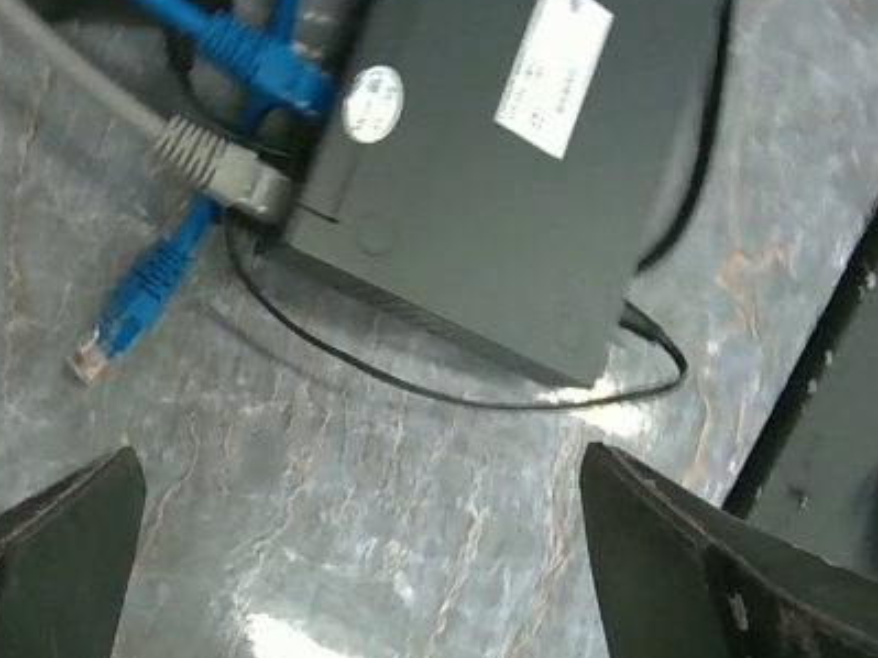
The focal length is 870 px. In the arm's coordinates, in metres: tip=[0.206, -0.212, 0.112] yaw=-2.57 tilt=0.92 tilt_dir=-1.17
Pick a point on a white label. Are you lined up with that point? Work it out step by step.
White label: at (568, 27)
Where the gripper would land if lowered vertically: (284, 432)
Error right in the picture ≈ 0.074 m
Error up in the picture ≈ 0.111 m
Picture right, in the arm's axes = (cos(yaw), sin(yaw)) = (cos(-2.57), sin(-2.57)) = (-0.841, -0.541)
Picture up, in the arm's axes = (-sin(yaw), cos(yaw)) = (0.541, -0.841)
Move = error right × picture right + error up × picture up = 0.074 × (-0.841, -0.541) + 0.111 × (0.541, -0.841) = (-0.002, -0.133) m
Target = tip + move = (0.206, -0.212) + (-0.002, -0.133) = (0.204, -0.345) m
Length of the move = √((-0.002)² + (-0.133)²) = 0.133 m
Lined up (within 0.02 m)? 0.133 ≥ 0.02, so no
